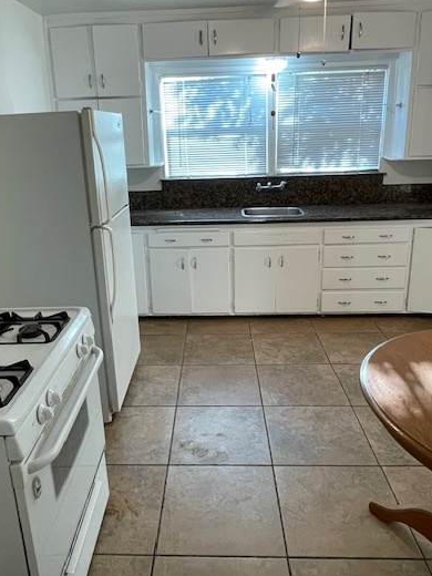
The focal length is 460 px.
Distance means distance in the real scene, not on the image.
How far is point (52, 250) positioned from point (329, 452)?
1.71 meters

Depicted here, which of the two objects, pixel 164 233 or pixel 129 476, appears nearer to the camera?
pixel 129 476

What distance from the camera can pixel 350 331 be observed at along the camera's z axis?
12.0 ft

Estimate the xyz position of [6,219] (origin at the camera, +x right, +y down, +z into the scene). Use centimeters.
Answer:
(-103, -34, 221)

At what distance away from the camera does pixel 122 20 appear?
3.36 metres

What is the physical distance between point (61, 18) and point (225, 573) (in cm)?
371

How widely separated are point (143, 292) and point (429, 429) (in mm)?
2791

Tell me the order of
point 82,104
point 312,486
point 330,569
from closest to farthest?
point 330,569 < point 312,486 < point 82,104

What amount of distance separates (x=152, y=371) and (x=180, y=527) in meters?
1.30

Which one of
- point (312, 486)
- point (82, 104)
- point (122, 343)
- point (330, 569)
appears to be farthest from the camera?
point (82, 104)

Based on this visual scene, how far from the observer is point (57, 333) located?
1.57 metres

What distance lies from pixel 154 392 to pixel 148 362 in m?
0.39

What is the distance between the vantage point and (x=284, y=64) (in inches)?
142

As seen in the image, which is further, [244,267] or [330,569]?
[244,267]

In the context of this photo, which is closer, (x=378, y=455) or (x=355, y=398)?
(x=378, y=455)

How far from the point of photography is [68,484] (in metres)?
1.46

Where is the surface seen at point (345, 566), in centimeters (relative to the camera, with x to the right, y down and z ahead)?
(48, 103, 178)

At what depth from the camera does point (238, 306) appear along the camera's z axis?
12.5 feet

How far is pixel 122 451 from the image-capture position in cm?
238

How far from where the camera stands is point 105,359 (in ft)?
8.02

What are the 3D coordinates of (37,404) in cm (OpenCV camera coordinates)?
(-47, 31, 121)

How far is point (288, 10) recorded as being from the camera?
334 centimetres

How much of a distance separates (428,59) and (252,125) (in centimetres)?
141
